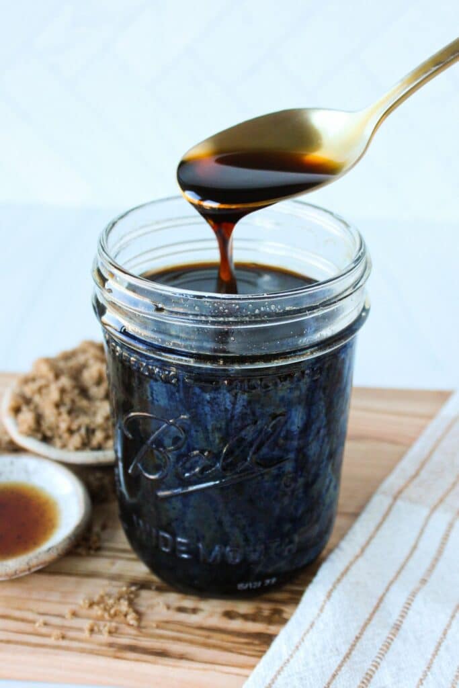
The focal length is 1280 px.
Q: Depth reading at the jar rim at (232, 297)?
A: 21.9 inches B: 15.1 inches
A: B
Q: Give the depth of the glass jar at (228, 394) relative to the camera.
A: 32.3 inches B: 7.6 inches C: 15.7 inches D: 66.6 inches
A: C
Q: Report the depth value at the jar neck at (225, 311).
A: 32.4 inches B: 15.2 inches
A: B
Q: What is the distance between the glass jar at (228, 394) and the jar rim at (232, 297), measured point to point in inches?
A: 1.3 inches
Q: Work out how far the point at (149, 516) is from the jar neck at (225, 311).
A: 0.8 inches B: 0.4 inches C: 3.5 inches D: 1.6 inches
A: C
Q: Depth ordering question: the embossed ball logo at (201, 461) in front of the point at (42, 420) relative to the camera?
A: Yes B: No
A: A
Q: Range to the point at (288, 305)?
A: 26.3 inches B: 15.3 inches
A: B
